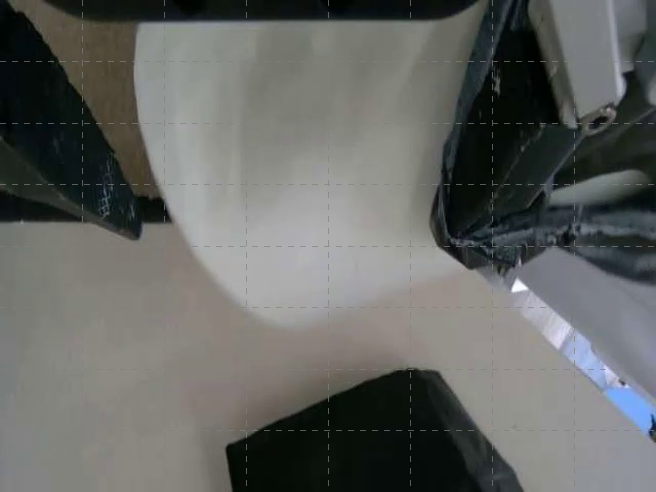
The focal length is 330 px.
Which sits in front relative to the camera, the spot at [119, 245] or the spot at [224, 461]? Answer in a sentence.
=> In the depth comparison of the spot at [119, 245] and the spot at [224, 461], the closer one is the spot at [224, 461].
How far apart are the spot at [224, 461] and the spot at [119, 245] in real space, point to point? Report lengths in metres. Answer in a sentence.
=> The distance of the spot at [224, 461] from the spot at [119, 245] is about 0.301 m.
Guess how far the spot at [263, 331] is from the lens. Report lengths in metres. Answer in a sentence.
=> In camera coordinates, the spot at [263, 331] has a depth of 0.451 m.
